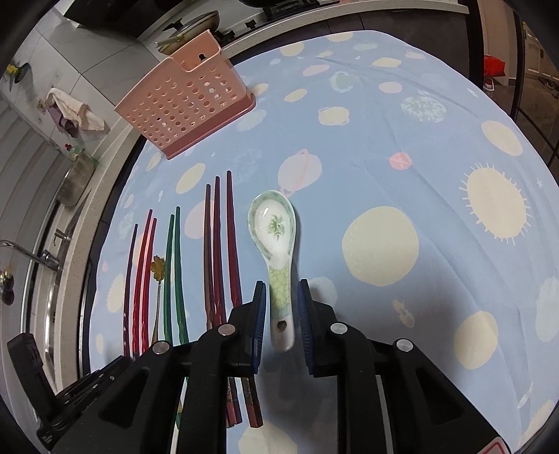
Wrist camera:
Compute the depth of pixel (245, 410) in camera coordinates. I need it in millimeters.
113 mm
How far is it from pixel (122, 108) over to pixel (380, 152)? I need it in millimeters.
353 mm
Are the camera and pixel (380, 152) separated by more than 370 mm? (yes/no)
no
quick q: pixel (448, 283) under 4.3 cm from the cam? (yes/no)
no
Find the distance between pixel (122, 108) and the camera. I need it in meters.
0.221 m
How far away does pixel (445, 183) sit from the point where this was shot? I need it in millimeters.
121 mm
